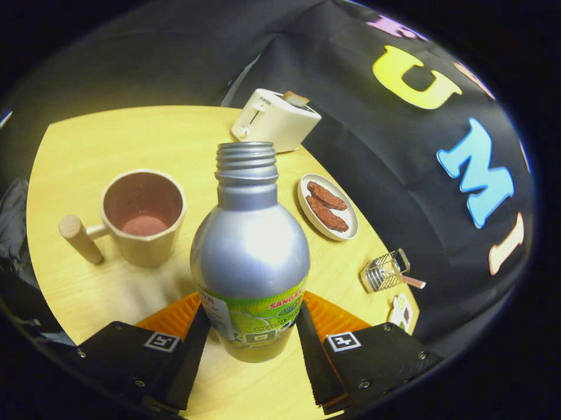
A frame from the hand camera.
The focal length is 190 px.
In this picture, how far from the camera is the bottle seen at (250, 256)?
2.9 in

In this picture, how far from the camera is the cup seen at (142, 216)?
8.3 in

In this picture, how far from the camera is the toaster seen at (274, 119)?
15.1 in

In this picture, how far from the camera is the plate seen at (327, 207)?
18.7 in

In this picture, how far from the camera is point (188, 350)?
2.3 in

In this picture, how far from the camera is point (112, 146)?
10.7 in

